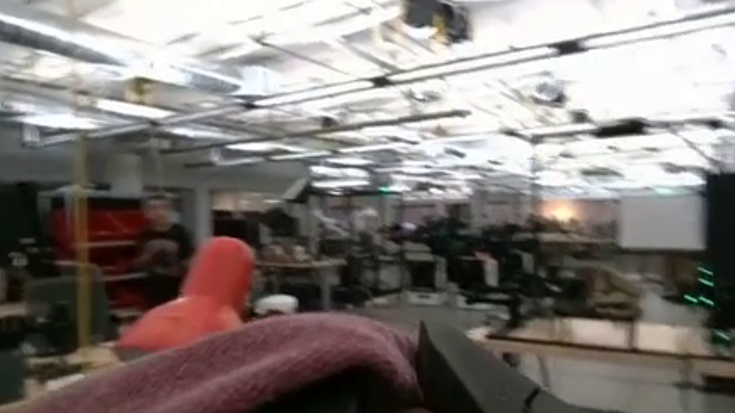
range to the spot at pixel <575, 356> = 90.1 inches
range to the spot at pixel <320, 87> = 200.6 inches
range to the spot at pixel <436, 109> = 194.7 inches
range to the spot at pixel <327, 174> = 214.1 inches
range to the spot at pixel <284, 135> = 209.7 inches
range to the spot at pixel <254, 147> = 211.5 inches
